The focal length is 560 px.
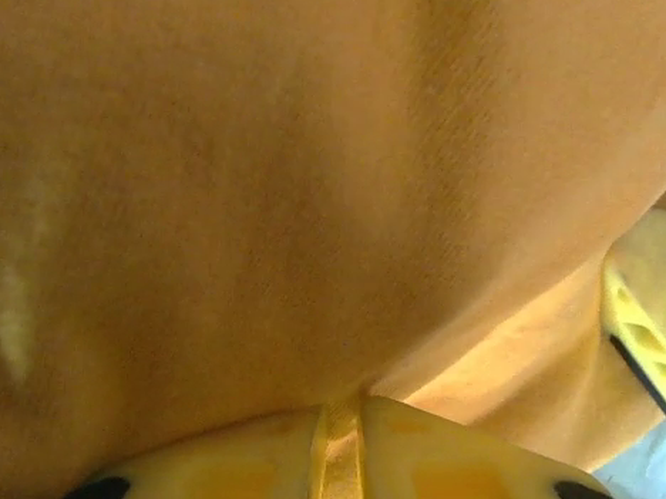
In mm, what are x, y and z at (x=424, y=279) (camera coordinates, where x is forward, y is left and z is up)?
(87, -14, -5)

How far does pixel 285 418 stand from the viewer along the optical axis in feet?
0.268

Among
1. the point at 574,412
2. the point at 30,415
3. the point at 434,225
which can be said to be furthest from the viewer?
the point at 574,412

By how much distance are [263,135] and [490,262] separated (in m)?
0.046

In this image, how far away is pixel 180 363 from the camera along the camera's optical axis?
0.074 m

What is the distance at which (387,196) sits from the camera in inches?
3.16

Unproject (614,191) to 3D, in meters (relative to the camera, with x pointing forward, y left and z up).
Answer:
(0.111, -0.056, 0.012)

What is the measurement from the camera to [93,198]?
6.1 cm

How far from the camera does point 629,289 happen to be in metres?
0.127

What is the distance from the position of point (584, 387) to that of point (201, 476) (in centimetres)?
11.5

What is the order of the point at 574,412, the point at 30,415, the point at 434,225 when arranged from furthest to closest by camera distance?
the point at 574,412, the point at 434,225, the point at 30,415

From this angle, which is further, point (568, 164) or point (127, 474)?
point (568, 164)

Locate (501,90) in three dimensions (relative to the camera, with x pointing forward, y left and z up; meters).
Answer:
(0.082, -0.025, 0.024)

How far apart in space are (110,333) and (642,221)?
0.379 ft

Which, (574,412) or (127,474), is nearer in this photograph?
(127,474)

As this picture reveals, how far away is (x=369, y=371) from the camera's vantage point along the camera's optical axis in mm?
89

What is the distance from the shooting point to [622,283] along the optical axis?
0.127 meters

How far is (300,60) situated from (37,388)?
49mm

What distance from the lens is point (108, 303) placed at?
0.066 metres

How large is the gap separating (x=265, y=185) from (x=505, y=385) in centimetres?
8.7

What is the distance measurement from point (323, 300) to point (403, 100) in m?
0.030

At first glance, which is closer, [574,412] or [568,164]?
[568,164]

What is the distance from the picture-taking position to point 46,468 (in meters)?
0.068
